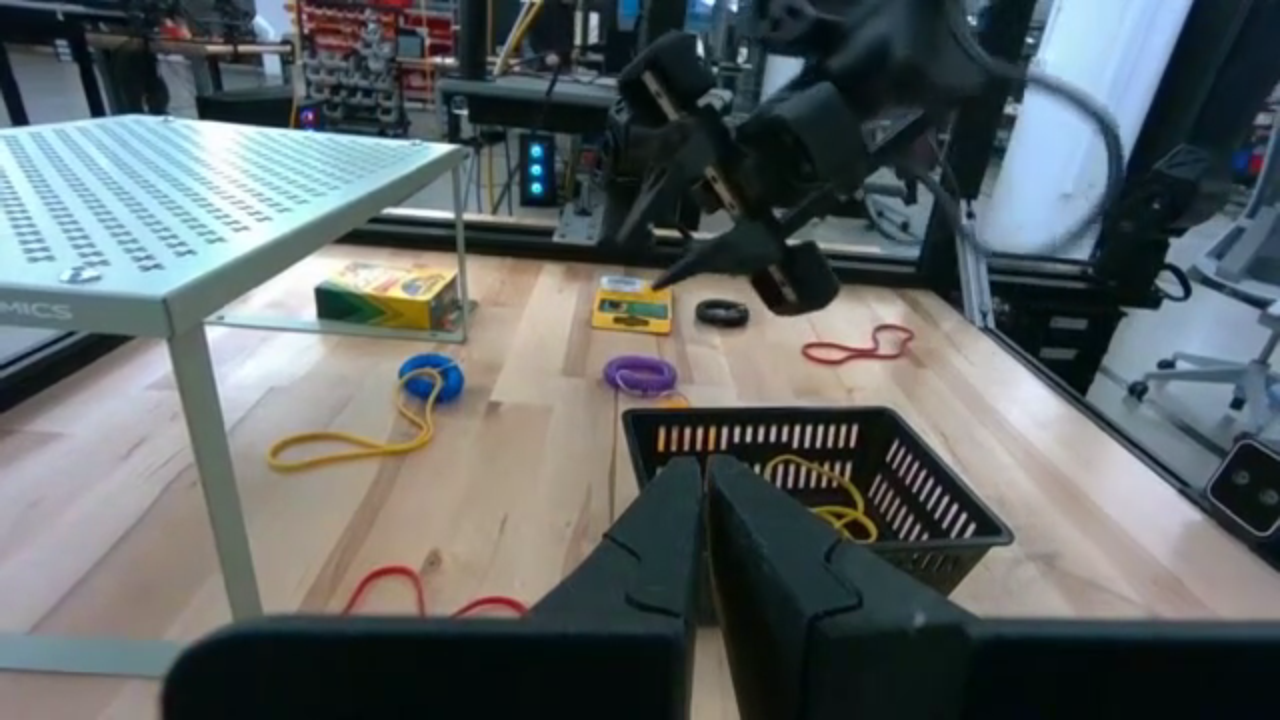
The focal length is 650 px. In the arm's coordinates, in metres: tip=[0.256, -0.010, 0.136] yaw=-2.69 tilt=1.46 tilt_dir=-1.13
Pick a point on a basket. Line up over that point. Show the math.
Basket: pixel (931, 519)
Going straight down, the gripper lands: below the picture
Error right in the picture ~ 0.143 m
Error up in the picture ~ 0.164 m
Picture right, in the arm's axes = (cos(yaw), sin(yaw)) = (cos(-2.69), sin(-2.69)) = (-0.900, -0.436)
Picture up, in the arm's axes = (-sin(yaw), cos(yaw)) = (0.436, -0.900)
Move = error right * picture right + error up * picture up = 0.143 * (-0.900, -0.436) + 0.164 * (0.436, -0.900) = (-0.057, -0.210) m
Goal = tip + move = (0.256, -0.010) + (-0.057, -0.210) = (0.199, -0.220) m
Length of the move = sqrt((-0.057)**2 + (-0.210)**2) = 0.218 m
Lined up before the move (within 0.02 m)? 0.218 >= 0.02, so no
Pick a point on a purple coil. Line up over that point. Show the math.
Purple coil: pixel (637, 373)
Going straight down, the gripper lands: below the picture
Error right in the picture ~ -0.004 m
Error up in the picture ~ 0.358 m
Picture right, in the arm's axes = (cos(yaw), sin(yaw)) = (cos(-2.69), sin(-2.69)) = (-0.900, -0.436)
Picture up, in the arm's axes = (-sin(yaw), cos(yaw)) = (0.436, -0.900)
Move = error right * picture right + error up * picture up = -0.004 * (-0.900, -0.436) + 0.358 * (0.436, -0.900) = (0.160, -0.320) m
Goal = tip + move = (0.256, -0.010) + (0.160, -0.320) = (0.416, -0.330) m
Length of the move = sqrt(0.160**2 + (-0.320)**2) = 0.358 m
Lined up before the move (within 0.02 m)? 0.358 >= 0.02, so no
